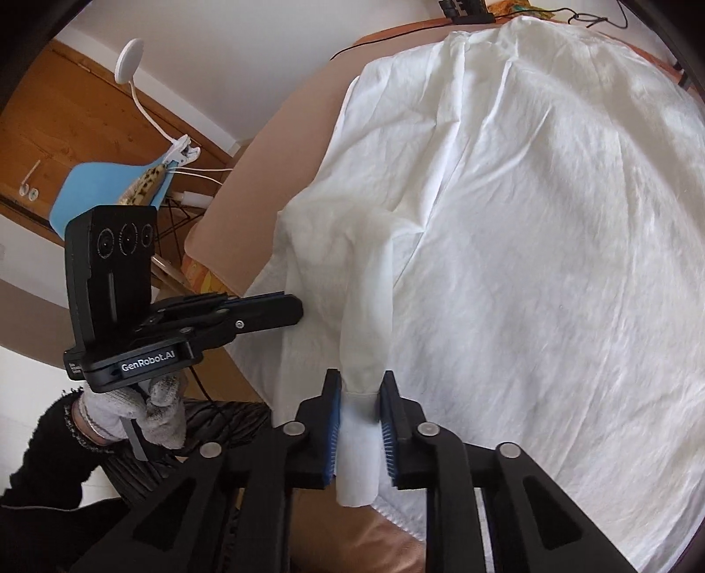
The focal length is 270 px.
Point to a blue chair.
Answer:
(106,185)

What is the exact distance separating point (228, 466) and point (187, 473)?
0.012m

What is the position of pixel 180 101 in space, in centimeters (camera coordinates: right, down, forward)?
(-97.2, -112.9, 95.3)

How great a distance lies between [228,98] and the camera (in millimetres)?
898

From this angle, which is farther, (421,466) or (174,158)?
(174,158)

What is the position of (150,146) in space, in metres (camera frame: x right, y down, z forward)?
(-1.064, -0.820, 0.922)

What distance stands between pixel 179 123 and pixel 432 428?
1742mm

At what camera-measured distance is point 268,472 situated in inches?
2.06

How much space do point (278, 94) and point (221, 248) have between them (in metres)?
0.926

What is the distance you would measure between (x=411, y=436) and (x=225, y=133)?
5.871ft

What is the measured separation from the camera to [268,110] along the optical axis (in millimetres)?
922

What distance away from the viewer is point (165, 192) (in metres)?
0.603

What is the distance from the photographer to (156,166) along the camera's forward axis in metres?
0.558

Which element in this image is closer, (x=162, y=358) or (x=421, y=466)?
(x=421, y=466)

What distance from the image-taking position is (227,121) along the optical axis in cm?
113.3

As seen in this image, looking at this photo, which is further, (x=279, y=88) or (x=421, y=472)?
(x=279, y=88)

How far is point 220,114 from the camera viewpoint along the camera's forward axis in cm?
107.3

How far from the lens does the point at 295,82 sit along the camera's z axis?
684 mm
